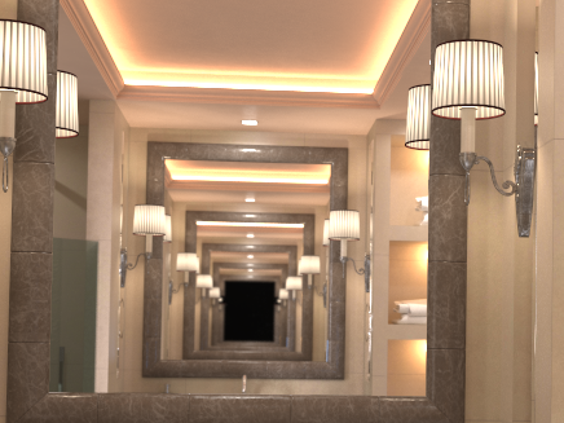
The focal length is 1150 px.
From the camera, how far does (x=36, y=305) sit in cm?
283

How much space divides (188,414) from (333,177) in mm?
690

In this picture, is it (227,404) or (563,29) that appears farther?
(227,404)

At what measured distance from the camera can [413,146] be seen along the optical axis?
2.91m

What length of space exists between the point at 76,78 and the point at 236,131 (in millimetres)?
410

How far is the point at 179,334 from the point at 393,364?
540 millimetres

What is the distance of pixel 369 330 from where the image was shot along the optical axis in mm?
2861

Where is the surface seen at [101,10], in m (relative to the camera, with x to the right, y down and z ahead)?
(-0.44, -0.49, 2.93)

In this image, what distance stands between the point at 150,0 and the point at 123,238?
598mm

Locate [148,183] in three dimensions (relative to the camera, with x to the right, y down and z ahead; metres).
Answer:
(-0.33, -0.07, 2.88)

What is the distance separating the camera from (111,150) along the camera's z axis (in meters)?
2.89

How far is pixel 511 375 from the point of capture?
9.05 feet

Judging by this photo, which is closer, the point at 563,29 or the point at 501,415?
the point at 563,29

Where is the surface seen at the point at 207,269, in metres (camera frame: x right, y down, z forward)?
(-0.18, 0.15, 2.87)

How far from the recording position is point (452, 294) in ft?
9.37

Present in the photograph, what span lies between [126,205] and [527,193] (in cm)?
98

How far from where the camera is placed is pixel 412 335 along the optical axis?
9.39 ft

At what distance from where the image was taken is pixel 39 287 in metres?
2.83

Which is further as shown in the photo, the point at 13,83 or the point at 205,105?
the point at 205,105

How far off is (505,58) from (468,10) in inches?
6.0

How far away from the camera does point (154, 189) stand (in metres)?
2.88
